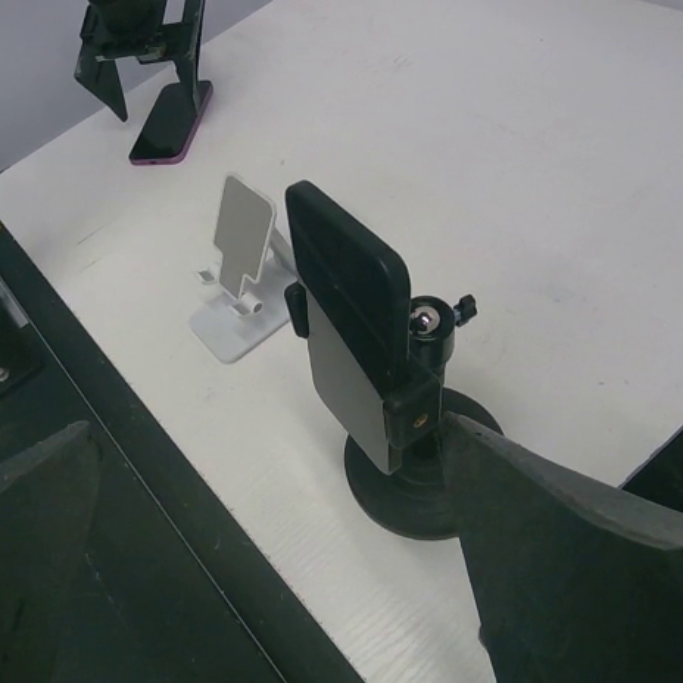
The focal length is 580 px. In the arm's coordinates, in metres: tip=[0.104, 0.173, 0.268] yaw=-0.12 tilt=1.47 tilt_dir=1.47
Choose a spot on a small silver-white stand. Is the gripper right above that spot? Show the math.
Small silver-white stand: pixel (253, 271)
Spot straight below the gripper: (356, 613)
Offset right in the image ~ -0.052 m
Offset up in the image ~ 0.234 m
Image right, in the arm's axes = (cos(yaw), sin(yaw)) = (cos(-0.12), sin(-0.12)) = (0.993, -0.120)
Image up, in the arm's axes = (-sin(yaw), cos(yaw)) = (0.120, 0.993)
Move = offset right * image right + offset up * image up = -0.052 * (0.993, -0.120) + 0.234 * (0.120, 0.993) = (-0.024, 0.239) m
Goal = tip + move = (0.104, 0.173) + (-0.024, 0.239) = (0.080, 0.412) m
Distance to move = sqrt((-0.024)**2 + 0.239**2) = 0.240 m
Lined up (within 0.02 m)? 0.240 >= 0.02, so no
